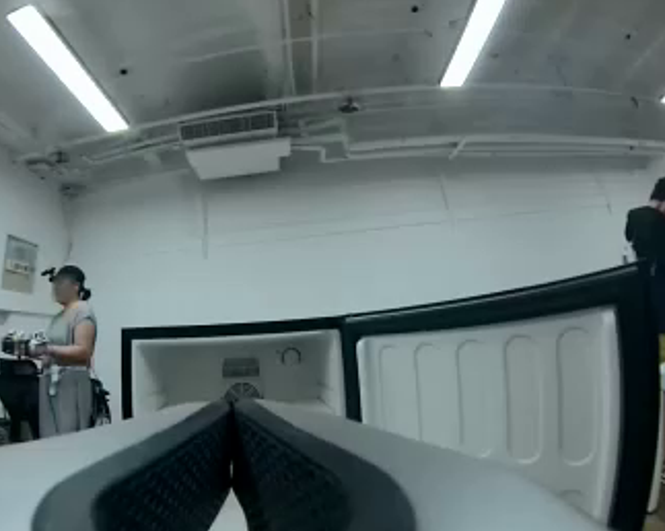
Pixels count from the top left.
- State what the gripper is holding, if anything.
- Nothing visible; its fingertips are together
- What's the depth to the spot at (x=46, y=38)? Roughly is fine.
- 0.9 meters
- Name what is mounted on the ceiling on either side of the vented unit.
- Long bright light fixtures
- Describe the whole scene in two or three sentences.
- A gripper with dark, textured fingers points toward an open white compartment with a black frame and a ribbed inner door, in a room with white walls. A person in a cap and grey clothes stands at the left, and another person in dark clothing is partly visible at the right edge. Long bright lights and a vented unit are overhead.
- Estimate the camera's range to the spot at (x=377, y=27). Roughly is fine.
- 2.3 meters
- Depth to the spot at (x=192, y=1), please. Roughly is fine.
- 1.5 meters
